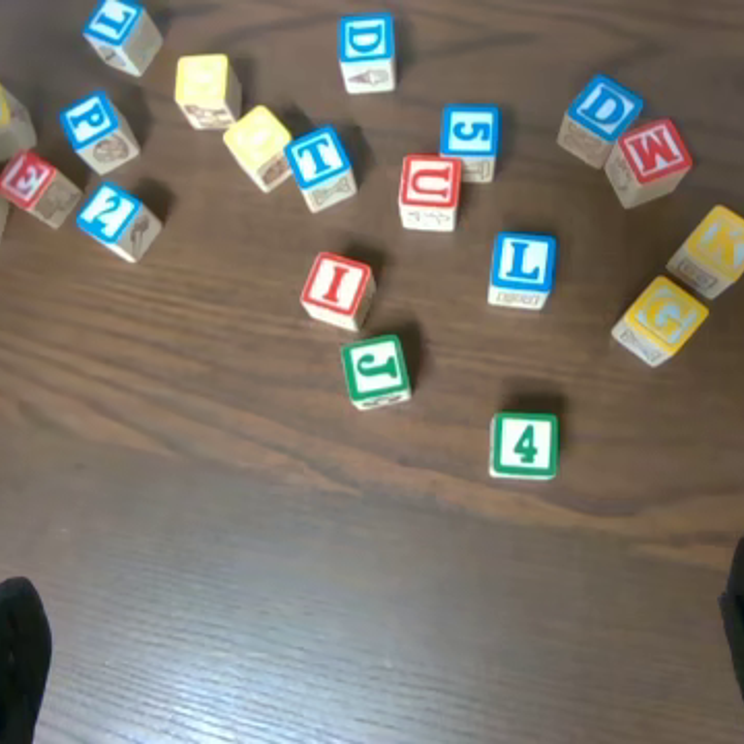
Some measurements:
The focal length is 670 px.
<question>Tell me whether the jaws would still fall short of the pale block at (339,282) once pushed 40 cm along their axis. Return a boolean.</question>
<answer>False</answer>
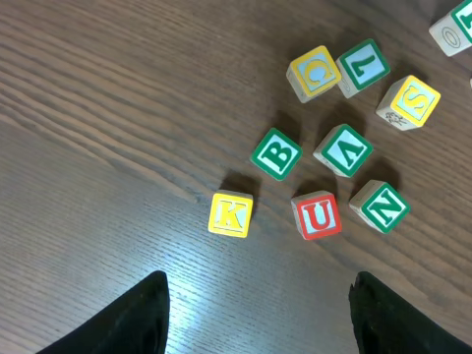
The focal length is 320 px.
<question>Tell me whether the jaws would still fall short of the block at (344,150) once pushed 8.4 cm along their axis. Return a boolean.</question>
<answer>True</answer>
